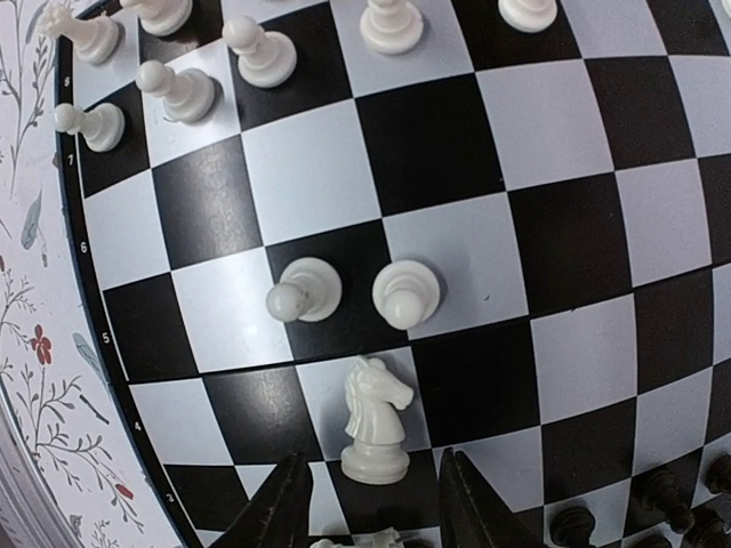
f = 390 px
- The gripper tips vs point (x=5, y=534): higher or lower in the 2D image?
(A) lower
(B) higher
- (B)
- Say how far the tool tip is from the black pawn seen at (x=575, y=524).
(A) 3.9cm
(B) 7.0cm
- (B)
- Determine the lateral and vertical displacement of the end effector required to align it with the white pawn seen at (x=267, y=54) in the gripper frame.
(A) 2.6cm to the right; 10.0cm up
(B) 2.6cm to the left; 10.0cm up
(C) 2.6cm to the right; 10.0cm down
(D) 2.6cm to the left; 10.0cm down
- (B)
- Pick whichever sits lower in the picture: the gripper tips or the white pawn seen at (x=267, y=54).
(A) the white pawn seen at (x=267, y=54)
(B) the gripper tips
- (B)
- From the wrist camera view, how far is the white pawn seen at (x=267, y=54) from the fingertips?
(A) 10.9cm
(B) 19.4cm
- (A)
